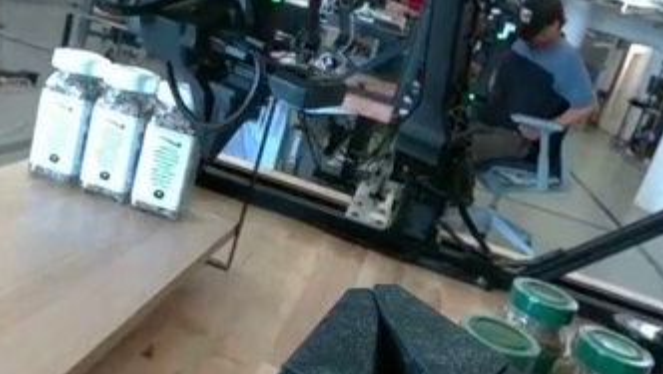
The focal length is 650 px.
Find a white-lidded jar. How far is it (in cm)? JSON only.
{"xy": [70, 89], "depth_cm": 53.4}
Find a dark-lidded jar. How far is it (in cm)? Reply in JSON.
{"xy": [540, 309], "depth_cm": 41.8}
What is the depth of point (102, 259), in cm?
44.4
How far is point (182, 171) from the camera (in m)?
0.55
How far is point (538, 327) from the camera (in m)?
0.42
